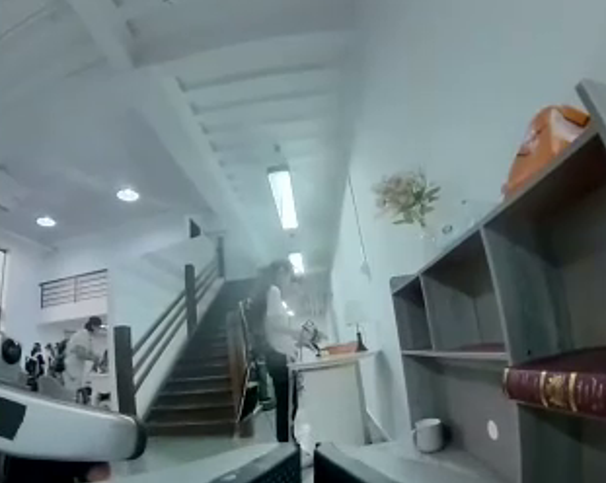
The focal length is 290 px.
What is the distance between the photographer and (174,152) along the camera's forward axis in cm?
235.7

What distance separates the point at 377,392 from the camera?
6.652ft

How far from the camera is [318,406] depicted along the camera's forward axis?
1453 mm

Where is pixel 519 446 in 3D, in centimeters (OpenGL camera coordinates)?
(33.3, -29.7, -31.2)

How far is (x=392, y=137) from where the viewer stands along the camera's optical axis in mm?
1237

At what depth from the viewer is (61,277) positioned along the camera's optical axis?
347.0 cm

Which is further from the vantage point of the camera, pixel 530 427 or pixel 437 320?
pixel 437 320

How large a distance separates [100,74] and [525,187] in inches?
88.68

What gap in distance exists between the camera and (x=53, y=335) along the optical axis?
3253 millimetres

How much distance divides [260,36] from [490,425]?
79.44 inches

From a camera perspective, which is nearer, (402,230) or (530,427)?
(530,427)

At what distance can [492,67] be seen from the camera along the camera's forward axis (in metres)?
0.52

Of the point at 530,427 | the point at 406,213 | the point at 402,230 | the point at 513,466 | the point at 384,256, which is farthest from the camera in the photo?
the point at 384,256

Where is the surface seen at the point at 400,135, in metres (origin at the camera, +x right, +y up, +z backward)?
(0.379, 0.429, -1.132)

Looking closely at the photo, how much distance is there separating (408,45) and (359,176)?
1120 mm

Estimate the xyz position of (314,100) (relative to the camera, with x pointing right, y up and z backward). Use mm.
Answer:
(87, 1105, -2252)

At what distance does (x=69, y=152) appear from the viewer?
219.2cm

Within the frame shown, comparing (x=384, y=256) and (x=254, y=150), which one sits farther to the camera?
(x=254, y=150)

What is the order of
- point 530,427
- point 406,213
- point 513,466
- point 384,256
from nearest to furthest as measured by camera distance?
point 530,427
point 513,466
point 406,213
point 384,256

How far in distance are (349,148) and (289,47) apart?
0.82 metres

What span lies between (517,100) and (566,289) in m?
0.35

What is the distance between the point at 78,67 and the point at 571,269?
7.944ft

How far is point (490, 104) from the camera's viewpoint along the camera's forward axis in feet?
1.82
